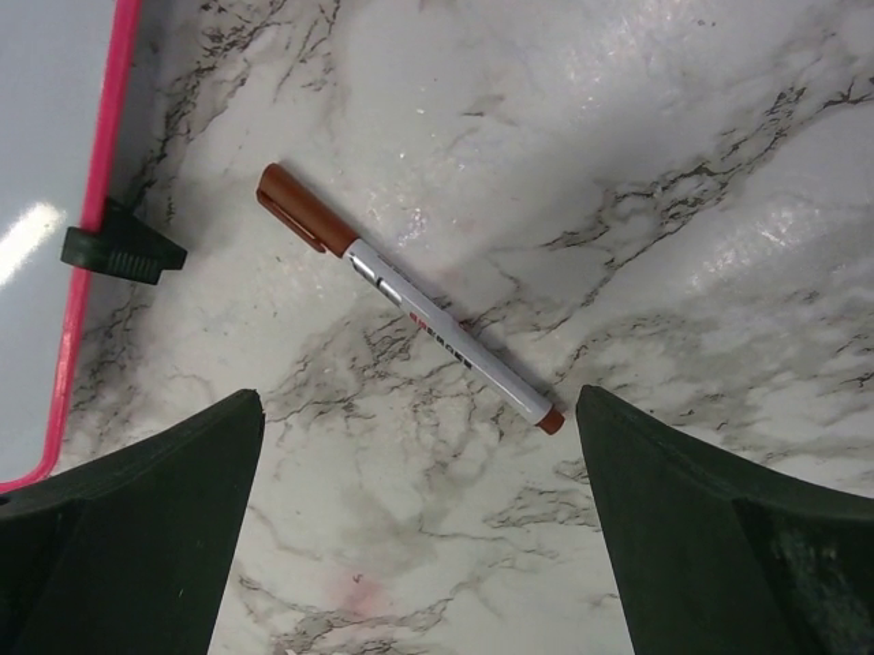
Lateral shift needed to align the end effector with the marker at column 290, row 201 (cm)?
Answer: 4.7 centimeters left
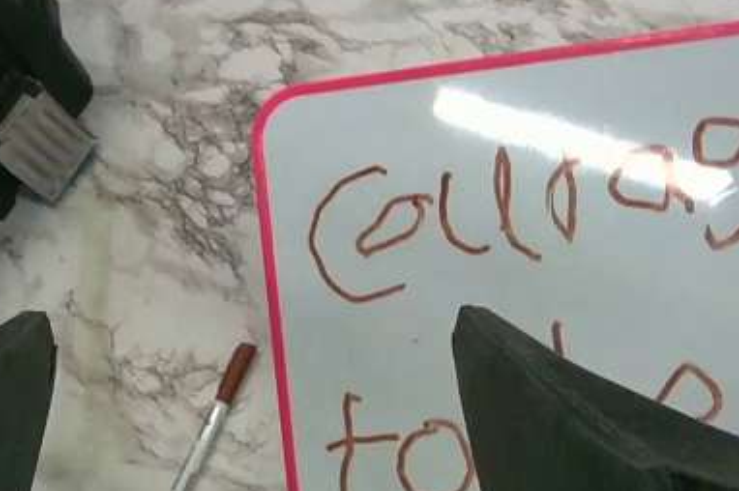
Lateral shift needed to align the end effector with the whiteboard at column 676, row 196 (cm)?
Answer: 17.3 centimeters right
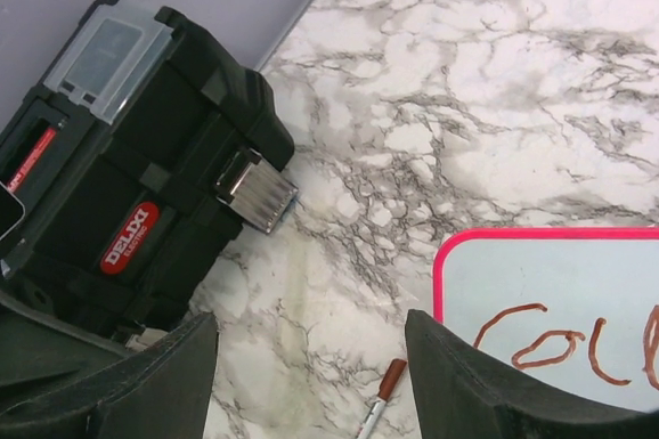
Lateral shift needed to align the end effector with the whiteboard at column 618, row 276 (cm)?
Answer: 15.7 centimeters right
